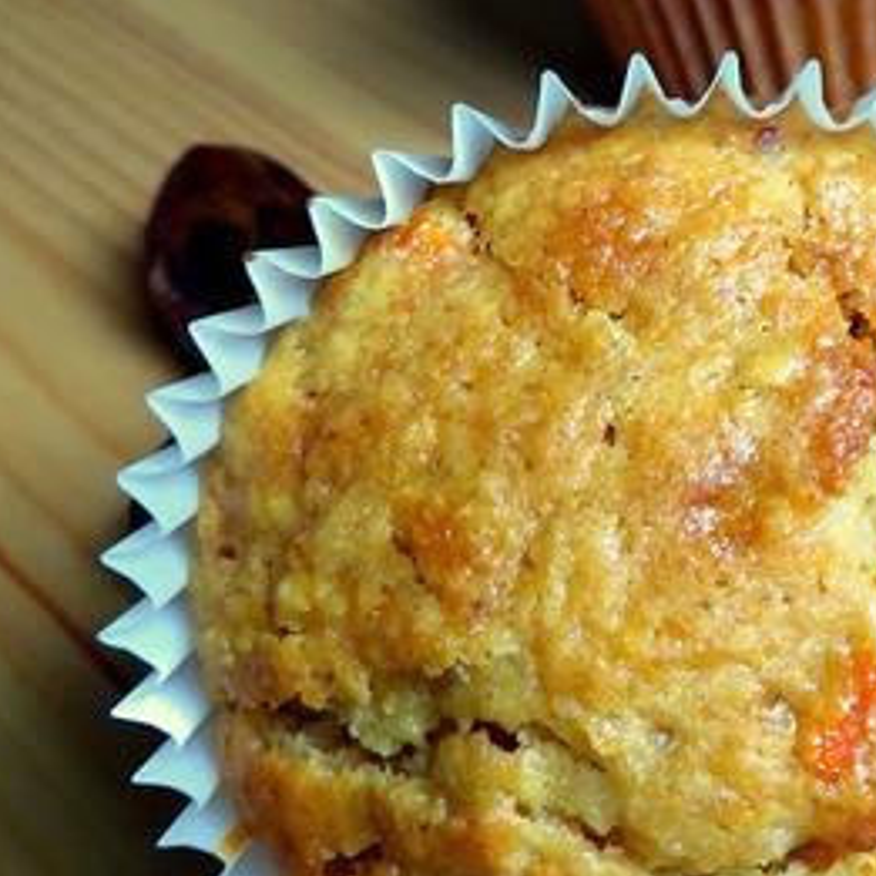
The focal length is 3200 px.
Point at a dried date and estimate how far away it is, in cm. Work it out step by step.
Pixel: (216, 233)
Endpoints: (159, 320), (270, 156)
Span in pixels = sqrt((270 - 159)^2 + (320 - 156)^2) = 198 px
Physical span: about 1.6 cm
Distance from the camera = focal length * physical span / span in pixels = 3200 * 1.6 / 198 = 25.9 cm
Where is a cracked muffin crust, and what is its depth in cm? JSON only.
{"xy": [709, 589], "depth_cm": 17.8}
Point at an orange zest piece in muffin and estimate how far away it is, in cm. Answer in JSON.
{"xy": [847, 719], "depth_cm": 17.8}
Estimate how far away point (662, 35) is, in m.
0.275
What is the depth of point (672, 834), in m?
0.179
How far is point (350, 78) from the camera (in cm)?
29.1
